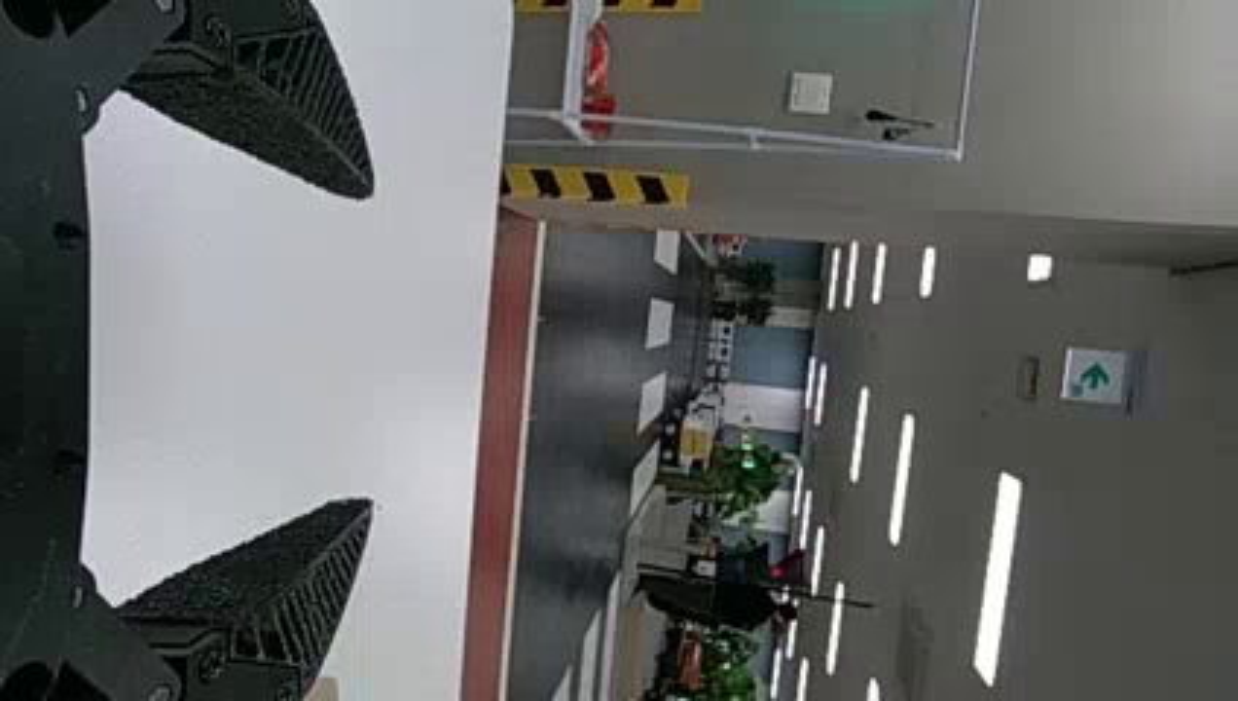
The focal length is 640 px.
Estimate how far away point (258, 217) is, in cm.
35.1
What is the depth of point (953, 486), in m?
4.802
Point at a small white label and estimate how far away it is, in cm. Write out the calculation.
Location: (1093, 381)
Edge pixels: (1094, 351), (1094, 401)
Span in the image = 401 - 351 = 50 px
Actual span ≈ 21.4 cm
Depth = focal length × actual span / span in the image = 640 × 21.4 / 50 = 273.9 cm
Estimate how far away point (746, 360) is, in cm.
1329.7
